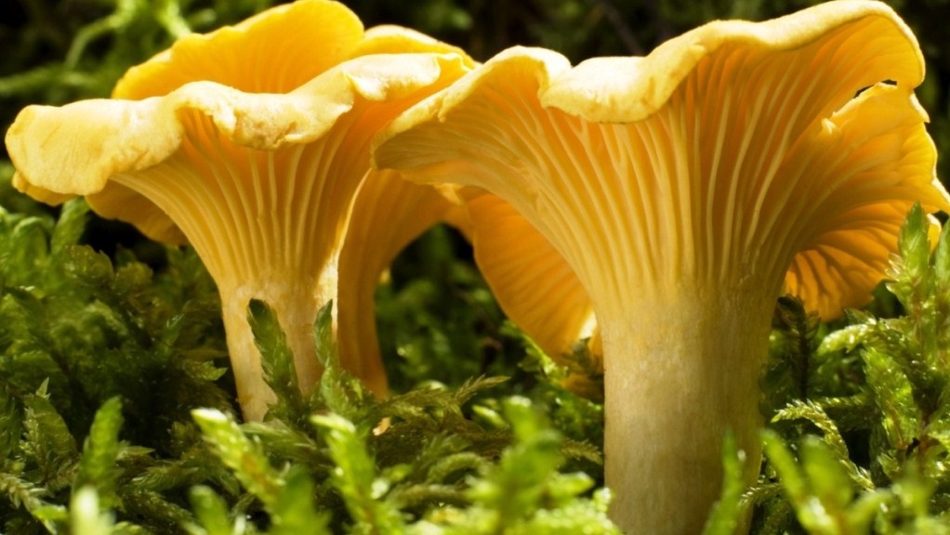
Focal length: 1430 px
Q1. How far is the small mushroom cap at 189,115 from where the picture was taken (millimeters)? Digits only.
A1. 154

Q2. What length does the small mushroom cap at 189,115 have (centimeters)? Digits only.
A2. 4.9

